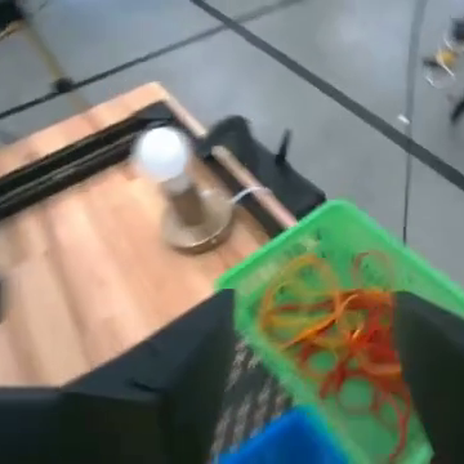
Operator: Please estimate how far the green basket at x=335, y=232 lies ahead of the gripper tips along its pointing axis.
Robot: 19.4 centimeters
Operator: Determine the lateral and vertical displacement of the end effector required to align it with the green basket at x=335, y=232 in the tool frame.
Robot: Right 2.8 centimeters, then down 5.1 centimeters
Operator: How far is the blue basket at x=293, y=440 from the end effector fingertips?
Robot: 13.3 centimeters
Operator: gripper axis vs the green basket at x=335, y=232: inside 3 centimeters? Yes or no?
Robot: No
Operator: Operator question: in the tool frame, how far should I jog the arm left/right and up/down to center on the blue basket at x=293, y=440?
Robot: Left 0.5 centimeters, then down 11.5 centimeters
